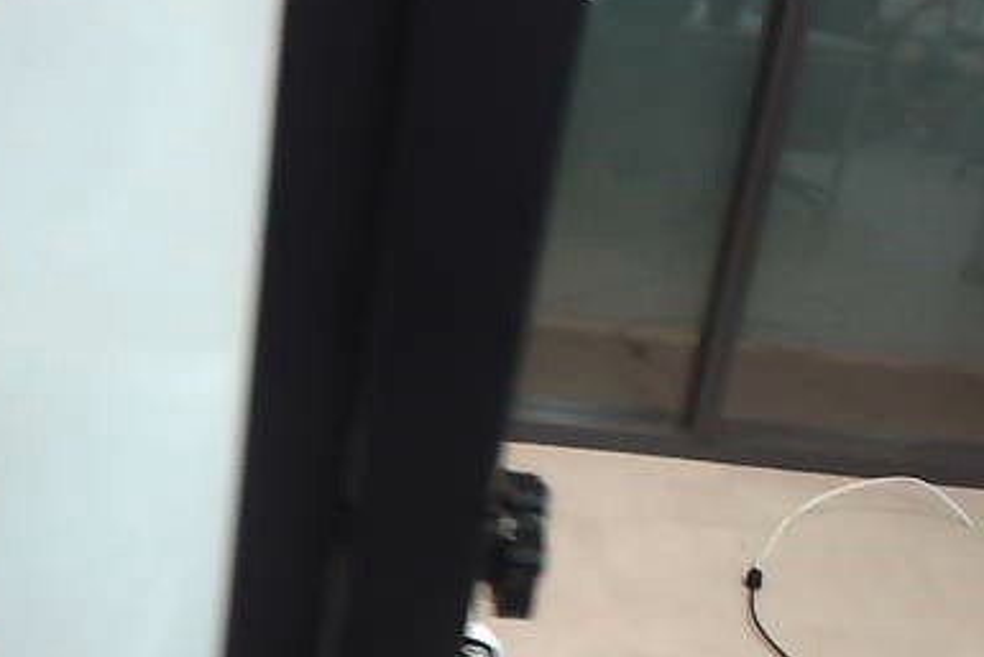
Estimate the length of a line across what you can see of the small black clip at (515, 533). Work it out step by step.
Physical span: about 2.4 cm
Endpoints: (508, 618), (522, 470)
Span in pixels = sqrt((522 - 508)^2 + (618 - 470)^2) = 149 px
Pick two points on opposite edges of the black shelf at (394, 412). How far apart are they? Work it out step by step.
Physical span: about 3.7 cm
Endpoints: (252, 392), (507, 428)
Span in pixels = sqrt((507 - 252)^2 + (428 - 392)^2) = 258 px
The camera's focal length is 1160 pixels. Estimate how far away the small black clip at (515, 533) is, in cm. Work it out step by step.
Distance from the camera = focal length * physical span / span in pixels = 1160 * 2.4 / 149 = 18.7 cm
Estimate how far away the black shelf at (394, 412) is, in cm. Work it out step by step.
Distance from the camera = focal length * physical span / span in pixels = 1160 * 3.7 / 258 = 16.6 cm
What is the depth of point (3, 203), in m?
0.156
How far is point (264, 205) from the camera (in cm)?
15.9
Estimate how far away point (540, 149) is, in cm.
14.7
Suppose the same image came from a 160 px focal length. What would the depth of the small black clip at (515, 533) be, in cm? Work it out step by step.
Distance from the camera = focal length * physical span / span in pixels = 160 * 2.4 / 149 = 2.6 cm
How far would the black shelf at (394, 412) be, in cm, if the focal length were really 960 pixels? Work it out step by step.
Distance from the camera = focal length * physical span / span in pixels = 960 * 3.7 / 258 = 13.8 cm
